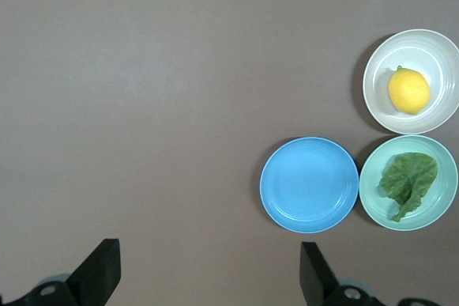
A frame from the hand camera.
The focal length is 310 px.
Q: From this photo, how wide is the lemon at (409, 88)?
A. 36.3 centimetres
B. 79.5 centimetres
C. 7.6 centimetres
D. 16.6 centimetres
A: C. 7.6 centimetres
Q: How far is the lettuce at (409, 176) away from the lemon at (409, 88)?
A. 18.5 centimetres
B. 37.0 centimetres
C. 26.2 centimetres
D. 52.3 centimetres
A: A. 18.5 centimetres
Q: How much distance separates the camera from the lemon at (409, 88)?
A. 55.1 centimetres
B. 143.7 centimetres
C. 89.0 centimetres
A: A. 55.1 centimetres
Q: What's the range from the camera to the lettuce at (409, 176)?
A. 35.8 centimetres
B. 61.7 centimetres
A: B. 61.7 centimetres
